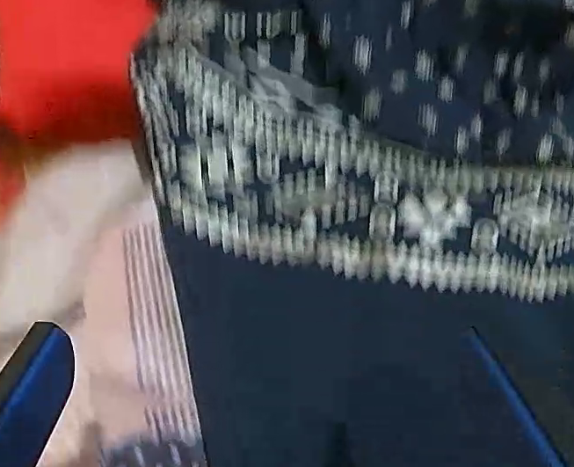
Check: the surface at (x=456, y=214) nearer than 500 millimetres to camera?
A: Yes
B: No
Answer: A
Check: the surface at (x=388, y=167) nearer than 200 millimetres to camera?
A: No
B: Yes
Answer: A
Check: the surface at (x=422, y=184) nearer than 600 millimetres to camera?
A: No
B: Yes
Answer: B
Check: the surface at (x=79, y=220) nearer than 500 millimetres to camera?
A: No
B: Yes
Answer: B
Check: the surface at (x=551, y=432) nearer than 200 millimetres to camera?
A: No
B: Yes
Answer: B
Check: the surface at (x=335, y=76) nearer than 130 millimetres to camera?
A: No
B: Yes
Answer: A
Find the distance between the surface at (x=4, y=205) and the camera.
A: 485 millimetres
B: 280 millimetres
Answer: B
